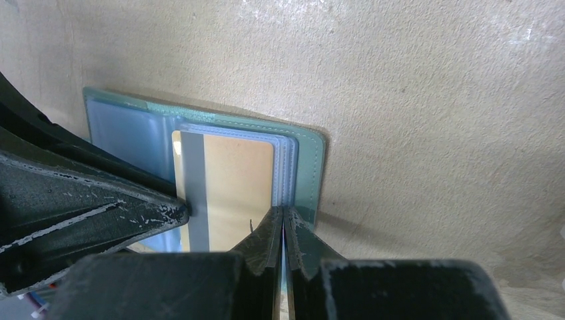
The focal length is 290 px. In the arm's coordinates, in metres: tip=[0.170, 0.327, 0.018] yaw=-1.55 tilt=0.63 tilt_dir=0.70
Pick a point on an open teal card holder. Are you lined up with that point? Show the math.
Open teal card holder: at (308, 167)
Where the gripper would land if it went straight down: (292, 206)
Gap right in the picture ≈ 0.011 m
Gap up in the picture ≈ 0.025 m
Picture right, in the arm's axes = (cos(yaw), sin(yaw)) = (cos(-1.55), sin(-1.55)) = (0.021, -1.000)
Picture up, in the arm's axes = (-sin(yaw), cos(yaw)) = (1.000, 0.021)
Move = gap right × picture right + gap up × picture up = 0.011 × (0.021, -1.000) + 0.025 × (1.000, 0.021) = (0.025, -0.010) m
Goal = tip + move = (0.170, 0.327) + (0.025, -0.010) = (0.195, 0.317) m
Length of the move = √(0.025² + (-0.010)²) = 0.027 m
Lined up (within 0.02 m)? 0.027 ≥ 0.02, so no
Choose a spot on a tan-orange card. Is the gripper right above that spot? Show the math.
Tan-orange card: at (236, 181)
Where the gripper would land if it went straight down: (292, 206)
Gap right in the picture ≈ -0.025 m
Gap up in the picture ≈ 0.017 m
Picture right, in the arm's axes = (cos(yaw), sin(yaw)) = (cos(-1.55), sin(-1.55)) = (0.021, -1.000)
Picture up, in the arm's axes = (-sin(yaw), cos(yaw)) = (1.000, 0.021)
Move = gap right × picture right + gap up × picture up = -0.025 × (0.021, -1.000) + 0.017 × (1.000, 0.021) = (0.016, 0.025) m
Goal = tip + move = (0.170, 0.327) + (0.016, 0.025) = (0.186, 0.352) m
Length of the move = √(0.016² + 0.025²) = 0.030 m
Lined up (within 0.02 m)? 0.030 ≥ 0.02, so no
